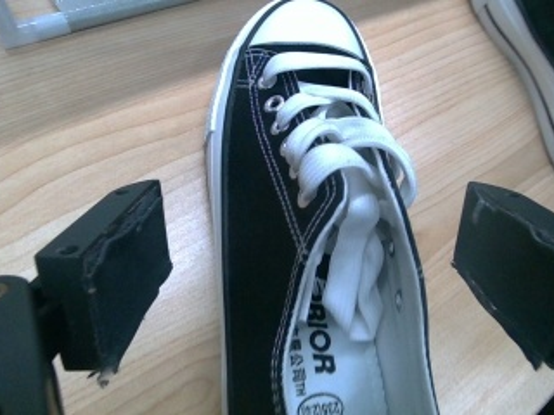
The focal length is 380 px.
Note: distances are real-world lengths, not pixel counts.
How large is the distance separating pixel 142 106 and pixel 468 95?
8.43 inches

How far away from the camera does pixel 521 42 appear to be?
0.261 meters

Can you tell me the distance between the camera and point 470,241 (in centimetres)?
9.5

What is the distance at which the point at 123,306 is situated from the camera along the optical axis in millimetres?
81

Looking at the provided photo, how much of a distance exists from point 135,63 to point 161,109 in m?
0.036

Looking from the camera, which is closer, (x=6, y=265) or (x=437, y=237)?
(x=6, y=265)

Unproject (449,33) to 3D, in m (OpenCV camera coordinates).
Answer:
(0.132, -0.134, 0.283)

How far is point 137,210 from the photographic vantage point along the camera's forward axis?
0.089 m

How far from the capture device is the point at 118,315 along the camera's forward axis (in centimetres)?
7.9

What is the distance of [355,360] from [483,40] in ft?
0.890

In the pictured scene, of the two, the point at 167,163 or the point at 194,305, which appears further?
the point at 167,163

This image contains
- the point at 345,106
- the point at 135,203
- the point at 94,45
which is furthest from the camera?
the point at 94,45

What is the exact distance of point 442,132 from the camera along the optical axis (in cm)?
23.9

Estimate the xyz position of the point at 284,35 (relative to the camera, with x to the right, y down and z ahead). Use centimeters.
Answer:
(0.4, -8.5, 18.5)

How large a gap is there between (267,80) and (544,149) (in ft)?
0.671

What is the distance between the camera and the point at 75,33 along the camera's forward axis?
0.220 meters

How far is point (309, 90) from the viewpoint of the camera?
161 millimetres

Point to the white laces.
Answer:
[338,146]
